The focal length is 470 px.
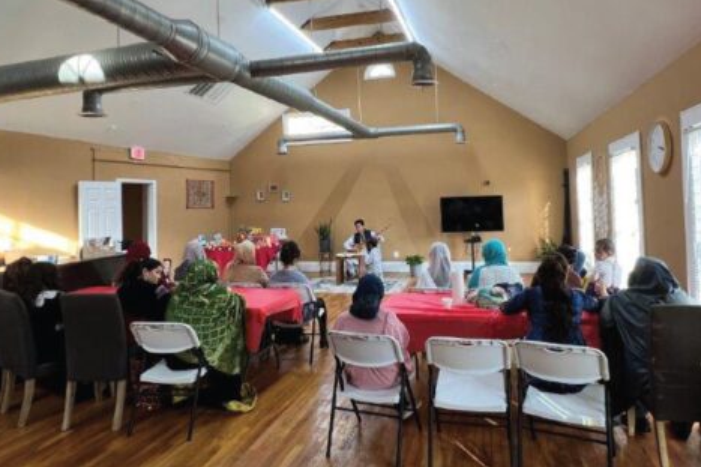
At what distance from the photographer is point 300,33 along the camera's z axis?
7.55m

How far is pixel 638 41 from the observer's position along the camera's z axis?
397cm

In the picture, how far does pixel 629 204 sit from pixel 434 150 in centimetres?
538

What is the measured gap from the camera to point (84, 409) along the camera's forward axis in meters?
3.55

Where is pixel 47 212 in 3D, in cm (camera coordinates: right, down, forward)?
(-448, -30, 694)

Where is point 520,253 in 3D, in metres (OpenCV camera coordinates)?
(3.55, 0.43, 9.99)

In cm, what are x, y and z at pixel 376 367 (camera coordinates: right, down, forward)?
(14, 75, 262)

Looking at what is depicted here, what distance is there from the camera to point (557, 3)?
413 cm

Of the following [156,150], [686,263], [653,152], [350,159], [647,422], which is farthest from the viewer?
[350,159]

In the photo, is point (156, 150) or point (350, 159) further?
point (350, 159)

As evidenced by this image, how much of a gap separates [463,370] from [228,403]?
72.4 inches

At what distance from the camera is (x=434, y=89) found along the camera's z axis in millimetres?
10191

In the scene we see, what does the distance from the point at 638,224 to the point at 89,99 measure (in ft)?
20.1

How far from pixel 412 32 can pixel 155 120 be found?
4486 millimetres

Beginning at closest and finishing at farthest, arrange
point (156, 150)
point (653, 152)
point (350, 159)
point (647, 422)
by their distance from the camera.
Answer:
point (647, 422) → point (653, 152) → point (156, 150) → point (350, 159)

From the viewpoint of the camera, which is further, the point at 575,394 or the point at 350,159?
the point at 350,159

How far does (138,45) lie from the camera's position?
14.0 ft

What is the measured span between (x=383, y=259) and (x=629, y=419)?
25.5ft

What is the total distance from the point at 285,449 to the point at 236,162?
9.40m

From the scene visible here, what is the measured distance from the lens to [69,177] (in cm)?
735

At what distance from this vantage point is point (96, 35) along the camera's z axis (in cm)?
553

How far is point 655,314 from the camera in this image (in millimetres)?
2352
